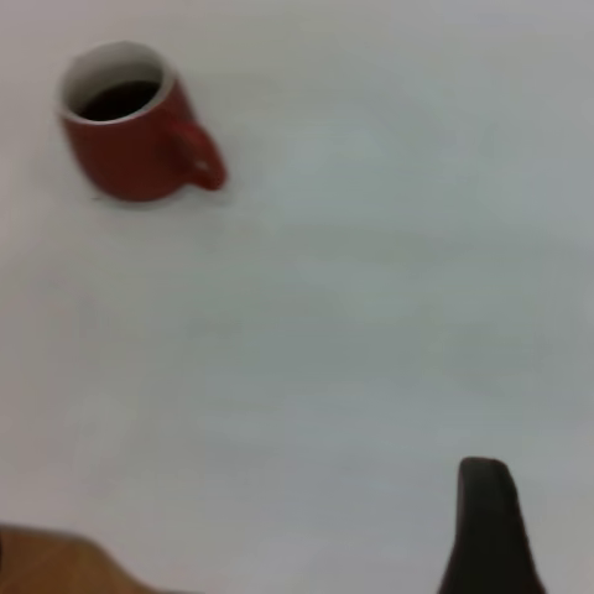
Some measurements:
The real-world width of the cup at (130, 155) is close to 9.5 centimeters.
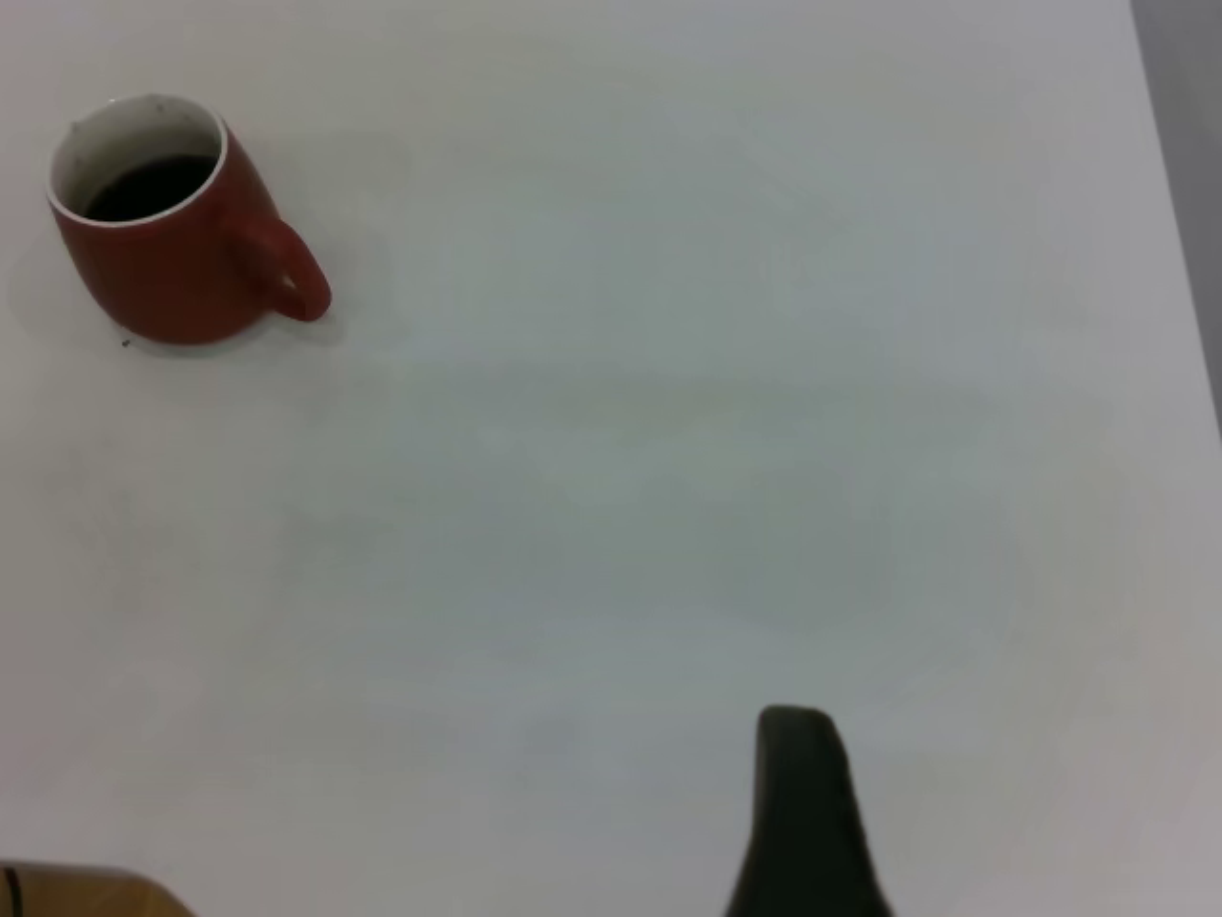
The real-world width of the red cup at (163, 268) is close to 9.7 centimeters.
